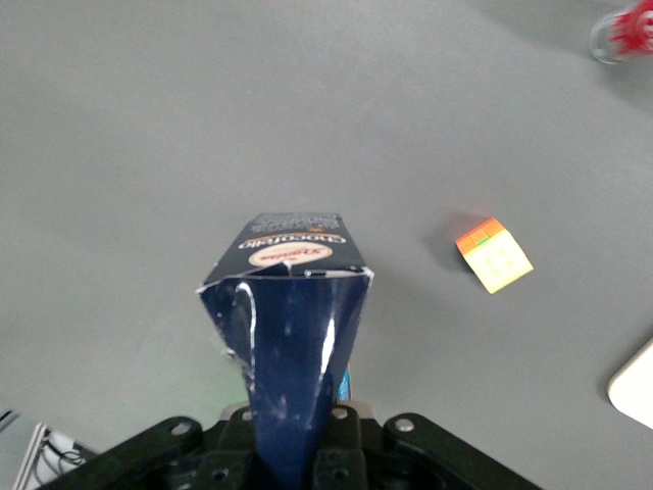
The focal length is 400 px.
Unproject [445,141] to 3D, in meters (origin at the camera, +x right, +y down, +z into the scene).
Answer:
(0.134, -0.125, 0.455)

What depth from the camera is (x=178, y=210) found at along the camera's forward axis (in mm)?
497

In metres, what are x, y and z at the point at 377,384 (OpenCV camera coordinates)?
(0.066, 0.187, 0.551)

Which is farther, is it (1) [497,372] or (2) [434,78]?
(1) [497,372]

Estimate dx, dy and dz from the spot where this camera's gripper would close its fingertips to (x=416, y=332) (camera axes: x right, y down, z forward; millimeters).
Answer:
(128, 56, 361)

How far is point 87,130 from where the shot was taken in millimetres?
477

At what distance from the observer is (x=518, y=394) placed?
1.776ft

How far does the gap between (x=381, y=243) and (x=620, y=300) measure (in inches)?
12.18

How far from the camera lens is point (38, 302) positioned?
21.19 inches

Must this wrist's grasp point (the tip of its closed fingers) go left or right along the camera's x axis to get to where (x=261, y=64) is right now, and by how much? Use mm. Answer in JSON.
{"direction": "left", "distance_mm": 64}

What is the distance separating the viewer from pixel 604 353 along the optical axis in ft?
1.694

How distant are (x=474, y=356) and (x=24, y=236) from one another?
0.616 metres

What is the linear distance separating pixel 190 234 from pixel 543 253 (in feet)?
1.448

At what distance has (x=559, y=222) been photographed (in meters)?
0.470

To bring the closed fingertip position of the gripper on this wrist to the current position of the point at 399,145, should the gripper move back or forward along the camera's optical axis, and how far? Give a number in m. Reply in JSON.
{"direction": "forward", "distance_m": 0.297}

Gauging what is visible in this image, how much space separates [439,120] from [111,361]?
0.545m

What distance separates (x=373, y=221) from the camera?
488 mm

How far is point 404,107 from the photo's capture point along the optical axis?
0.448m

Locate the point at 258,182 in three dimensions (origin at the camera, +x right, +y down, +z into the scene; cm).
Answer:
(-8.7, -8.4, 48.6)

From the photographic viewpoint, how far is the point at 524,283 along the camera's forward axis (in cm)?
49.4

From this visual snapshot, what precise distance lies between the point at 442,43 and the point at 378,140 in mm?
121

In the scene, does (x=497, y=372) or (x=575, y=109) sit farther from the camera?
(x=497, y=372)

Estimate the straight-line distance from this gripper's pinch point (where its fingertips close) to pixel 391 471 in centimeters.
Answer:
6.5

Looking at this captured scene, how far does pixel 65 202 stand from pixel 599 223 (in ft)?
2.166
